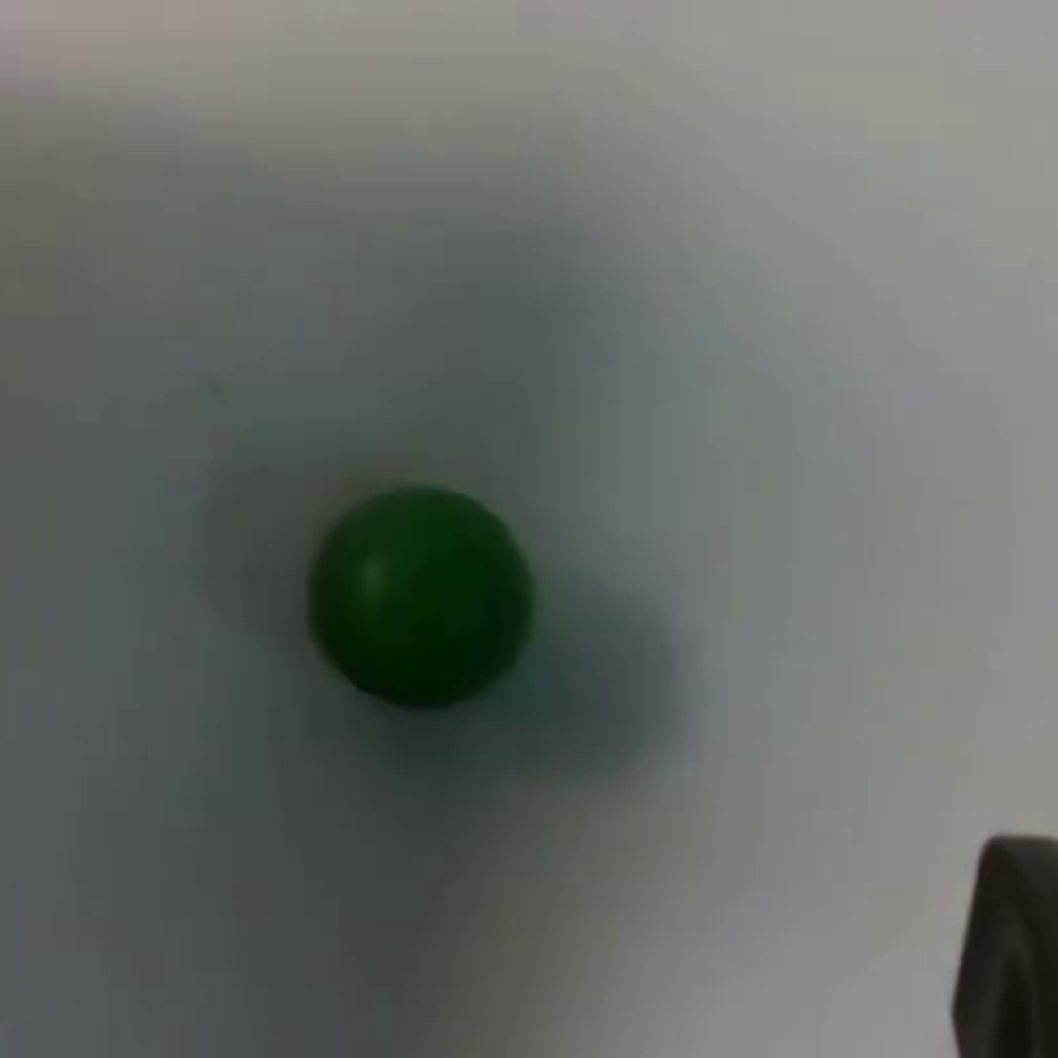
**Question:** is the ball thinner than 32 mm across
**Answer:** Nope

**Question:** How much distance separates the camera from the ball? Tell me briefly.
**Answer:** About 251 mm.

